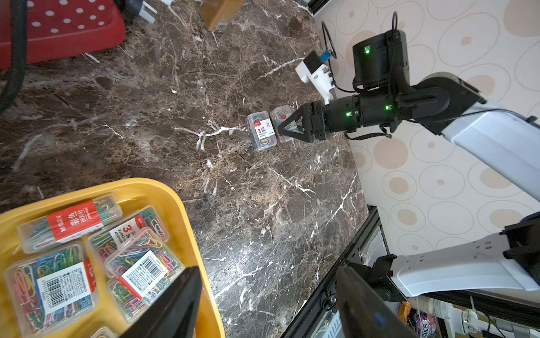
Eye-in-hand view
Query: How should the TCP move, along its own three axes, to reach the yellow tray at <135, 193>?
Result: Left: 16.3 cm, down: 4.2 cm, forward: 13.4 cm.
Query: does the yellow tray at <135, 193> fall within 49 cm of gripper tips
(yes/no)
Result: Yes.
